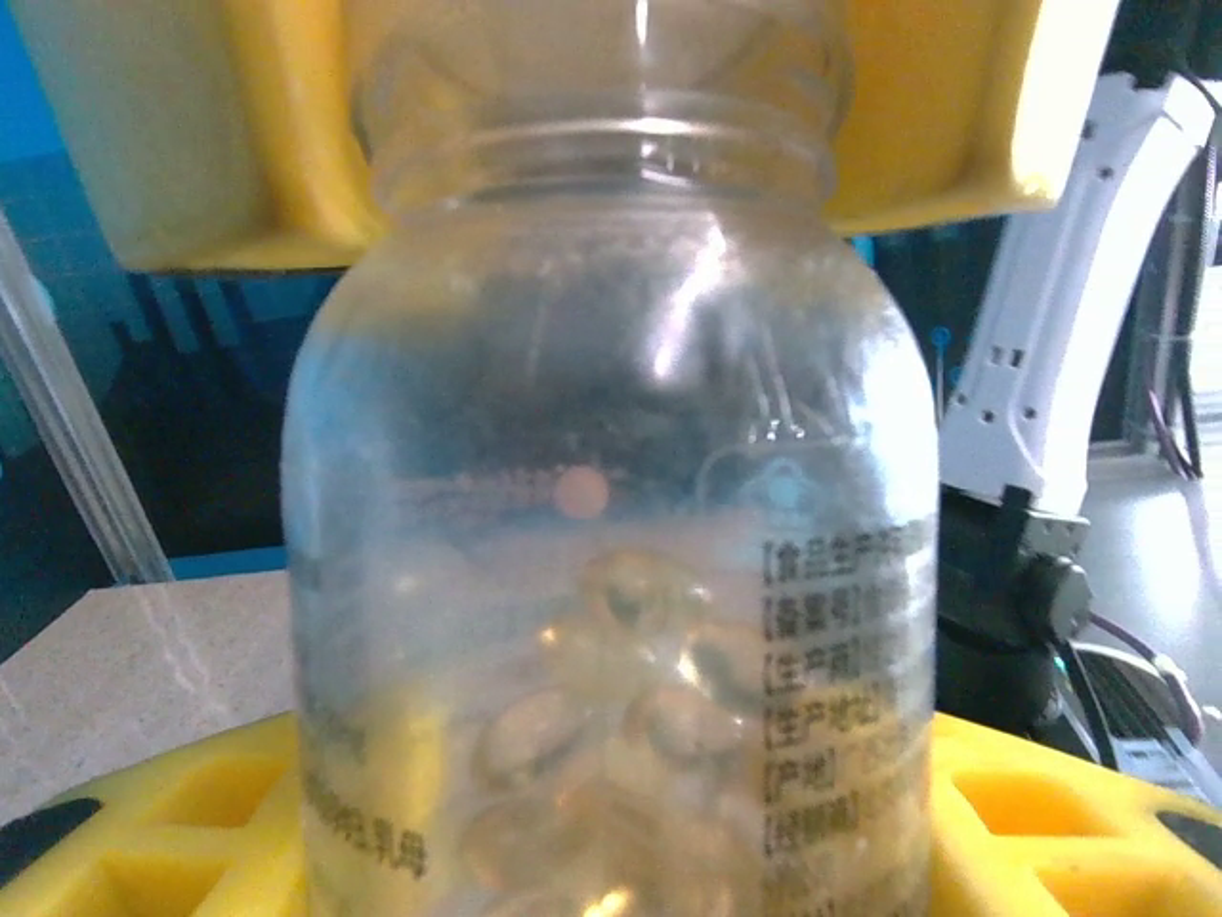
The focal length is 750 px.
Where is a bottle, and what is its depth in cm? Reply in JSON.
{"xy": [613, 449], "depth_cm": 4.9}
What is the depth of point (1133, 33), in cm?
31.4
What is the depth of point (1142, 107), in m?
0.313
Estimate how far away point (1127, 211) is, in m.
0.324
